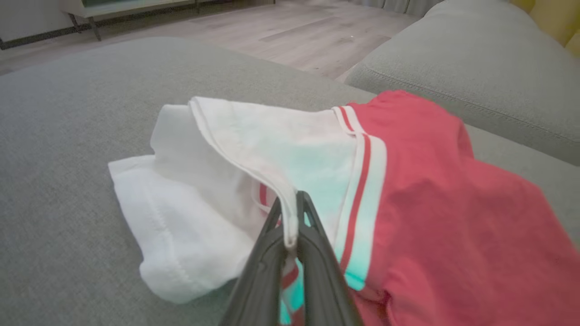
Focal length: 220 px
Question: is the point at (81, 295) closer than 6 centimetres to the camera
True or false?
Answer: false

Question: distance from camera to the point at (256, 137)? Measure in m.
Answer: 0.122 metres

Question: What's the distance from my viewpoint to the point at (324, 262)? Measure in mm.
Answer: 66 millimetres

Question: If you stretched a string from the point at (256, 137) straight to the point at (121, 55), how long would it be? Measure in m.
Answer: 0.336 metres

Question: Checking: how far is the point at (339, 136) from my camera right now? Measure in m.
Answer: 0.136 metres

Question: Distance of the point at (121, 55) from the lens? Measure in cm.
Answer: 31.3 centimetres

